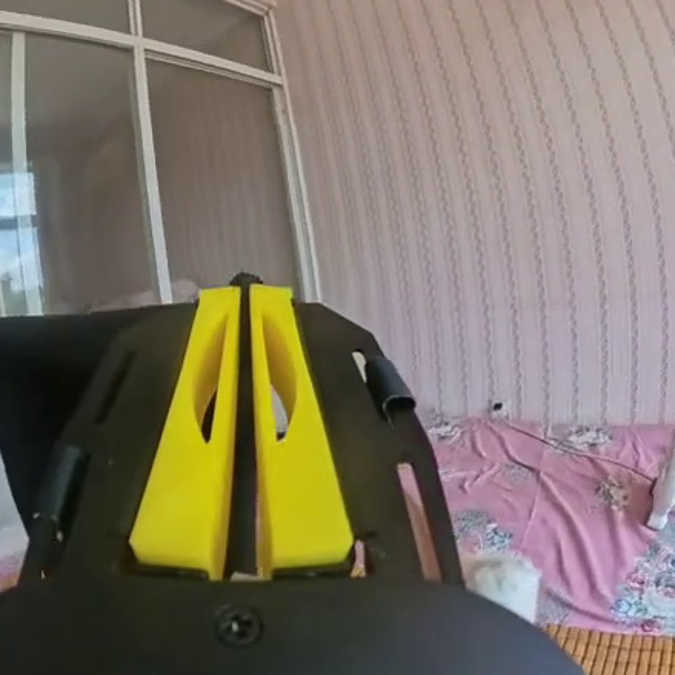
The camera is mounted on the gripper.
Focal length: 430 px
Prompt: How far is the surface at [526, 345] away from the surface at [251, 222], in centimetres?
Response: approx 139.8cm

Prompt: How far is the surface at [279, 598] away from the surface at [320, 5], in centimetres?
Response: approx 250.0cm

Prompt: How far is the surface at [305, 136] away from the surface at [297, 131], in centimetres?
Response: approx 6.0cm

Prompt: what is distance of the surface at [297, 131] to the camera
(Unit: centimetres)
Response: Around 213.5cm.

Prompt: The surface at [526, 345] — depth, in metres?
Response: 1.720m from the camera.

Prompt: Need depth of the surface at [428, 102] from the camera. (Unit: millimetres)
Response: Looks like 1699mm.

